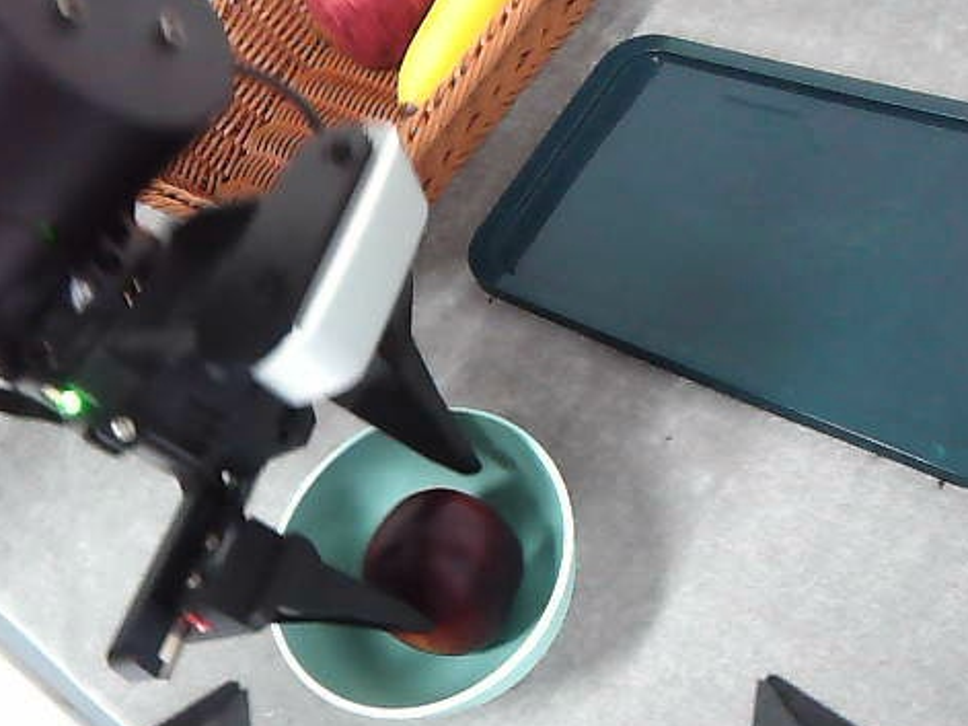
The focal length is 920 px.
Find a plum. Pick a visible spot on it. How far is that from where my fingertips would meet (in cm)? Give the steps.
Where the fingertips would meet: at (508, 709), depth ~ 12.3 cm
Plum: at (440, 566), depth ~ 32.4 cm
Forward = object depth - fingertip depth = 32.4 - 12.3 = 20.1 cm
Right of the fingertips ~ -2.2 cm
Down from the fingertips ~ -0.2 cm
Total distance = sqrt(forward**2 + right**2 + down**2) = sqrt(20.1**2 + (-2.2)**2 + (-0.2)**2) = 20.2 cm
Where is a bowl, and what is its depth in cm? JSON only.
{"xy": [537, 513], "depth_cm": 36.4}
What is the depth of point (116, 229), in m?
0.214
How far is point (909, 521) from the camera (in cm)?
34.0
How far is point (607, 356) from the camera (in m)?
0.413
